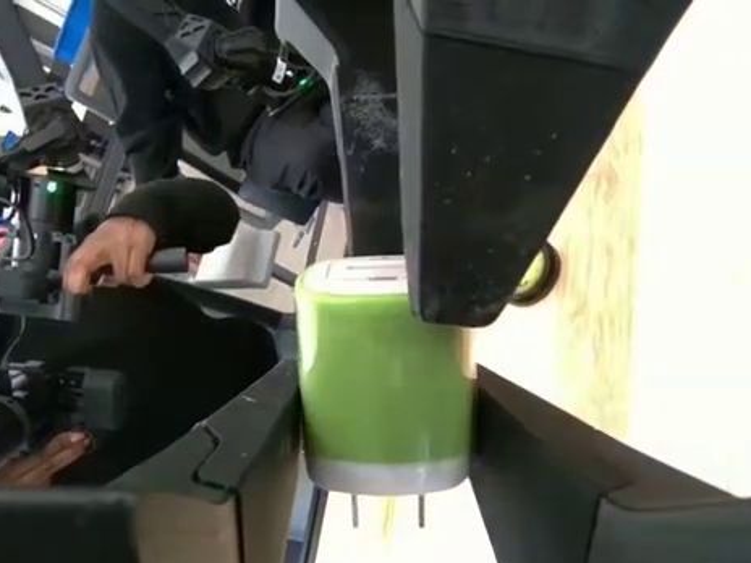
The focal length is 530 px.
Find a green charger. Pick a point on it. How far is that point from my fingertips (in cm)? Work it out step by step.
Where the fingertips would meet: at (381, 385), depth ~ 10.9 cm
Green charger: at (386, 364), depth ~ 8.3 cm
Ahead = object depth - fingertip depth = 8.3 - 10.9 = -2.6 cm
Right of the fingertips ~ -0.2 cm
Down from the fingertips ~ -0.8 cm
Distance = sqrt(ahead**2 + right**2 + down**2) = sqrt((-2.6)**2 + (-0.2)**2 + (-0.8)**2) = 2.7 cm
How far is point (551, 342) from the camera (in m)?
0.31
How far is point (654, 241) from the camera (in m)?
0.28
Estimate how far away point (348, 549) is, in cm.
39.1
